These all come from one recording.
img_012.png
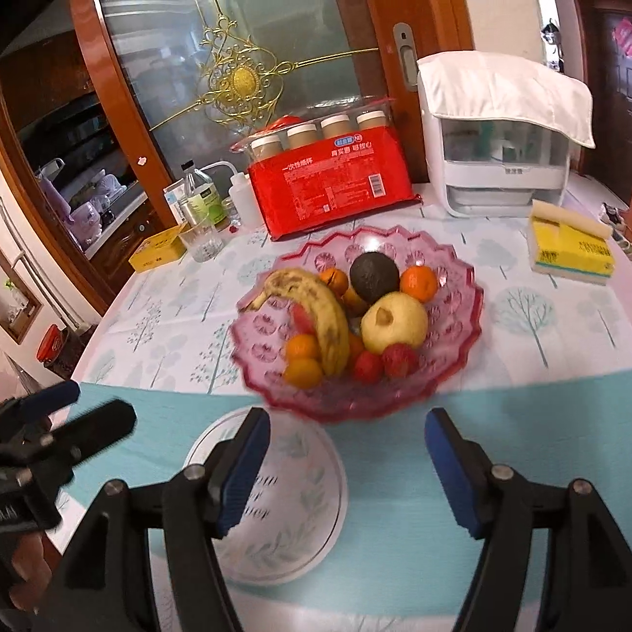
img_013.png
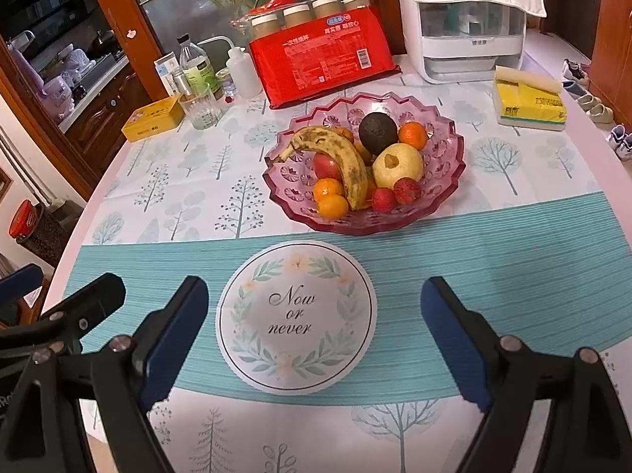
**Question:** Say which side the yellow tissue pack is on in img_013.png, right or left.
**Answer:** left

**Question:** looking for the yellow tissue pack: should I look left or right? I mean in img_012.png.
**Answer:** right

